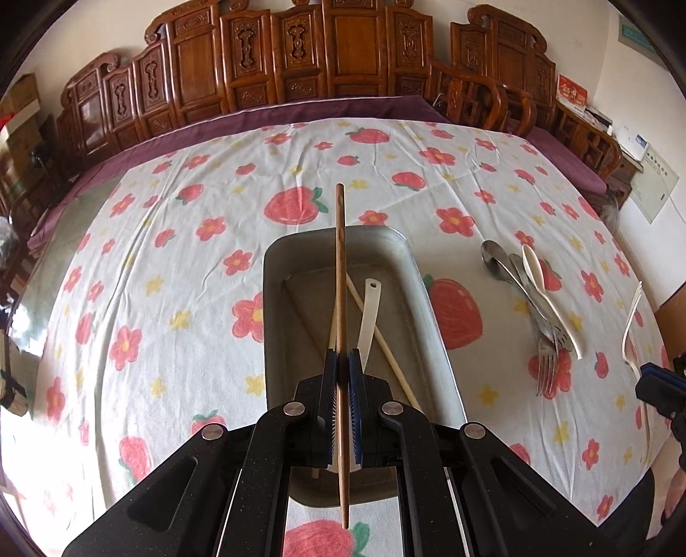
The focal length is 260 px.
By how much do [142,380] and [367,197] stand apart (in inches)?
13.64

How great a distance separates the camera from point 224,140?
46.0 centimetres

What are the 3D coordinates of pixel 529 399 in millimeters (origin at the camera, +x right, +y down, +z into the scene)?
(176, 102, 188)

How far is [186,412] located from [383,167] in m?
0.410

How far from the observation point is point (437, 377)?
18.3 cm

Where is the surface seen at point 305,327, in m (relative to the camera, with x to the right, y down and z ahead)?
(-0.033, 0.032, 0.232)

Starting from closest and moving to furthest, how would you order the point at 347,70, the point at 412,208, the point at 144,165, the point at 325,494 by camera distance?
1. the point at 325,494
2. the point at 412,208
3. the point at 144,165
4. the point at 347,70

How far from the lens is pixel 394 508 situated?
14.9 cm

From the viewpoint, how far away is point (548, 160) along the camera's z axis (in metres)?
0.465

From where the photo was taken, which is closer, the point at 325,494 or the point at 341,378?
the point at 341,378

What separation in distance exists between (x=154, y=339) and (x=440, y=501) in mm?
286

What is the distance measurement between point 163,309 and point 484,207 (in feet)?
1.435

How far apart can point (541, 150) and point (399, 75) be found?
67.1 centimetres

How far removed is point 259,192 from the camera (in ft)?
1.130

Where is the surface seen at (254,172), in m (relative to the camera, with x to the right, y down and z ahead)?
(-0.141, -0.191, 0.376)

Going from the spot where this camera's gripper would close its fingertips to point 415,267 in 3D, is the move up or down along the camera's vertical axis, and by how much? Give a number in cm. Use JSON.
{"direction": "up", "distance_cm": 5.4}

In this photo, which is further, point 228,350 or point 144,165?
point 144,165

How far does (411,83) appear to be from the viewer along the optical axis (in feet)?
2.871

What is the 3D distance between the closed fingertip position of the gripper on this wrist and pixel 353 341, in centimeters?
9.5

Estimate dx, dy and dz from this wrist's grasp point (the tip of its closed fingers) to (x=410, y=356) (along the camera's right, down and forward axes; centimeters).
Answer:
(5.9, 2.1, 8.7)

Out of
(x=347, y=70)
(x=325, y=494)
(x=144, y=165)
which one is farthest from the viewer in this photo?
(x=347, y=70)

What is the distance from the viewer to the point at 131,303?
24.7 cm

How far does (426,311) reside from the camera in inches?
7.46

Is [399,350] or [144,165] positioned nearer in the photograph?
[399,350]

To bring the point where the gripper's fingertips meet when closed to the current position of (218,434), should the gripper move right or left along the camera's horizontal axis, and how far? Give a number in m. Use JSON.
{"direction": "left", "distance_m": 0.037}

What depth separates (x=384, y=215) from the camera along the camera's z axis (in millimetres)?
313

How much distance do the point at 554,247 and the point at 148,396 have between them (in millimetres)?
536
